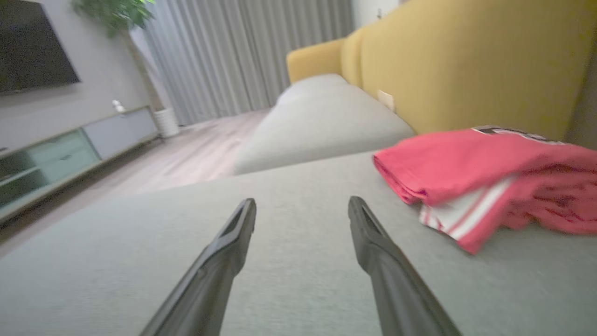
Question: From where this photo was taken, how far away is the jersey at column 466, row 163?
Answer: About 22.8 cm.

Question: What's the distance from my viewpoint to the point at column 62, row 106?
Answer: About 210.1 cm.

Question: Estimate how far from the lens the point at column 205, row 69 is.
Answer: About 354.4 cm.

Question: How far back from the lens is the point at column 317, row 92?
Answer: About 132.8 cm.

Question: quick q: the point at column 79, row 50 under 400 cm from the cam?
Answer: Yes.

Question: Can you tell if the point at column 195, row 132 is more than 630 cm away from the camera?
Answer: No.

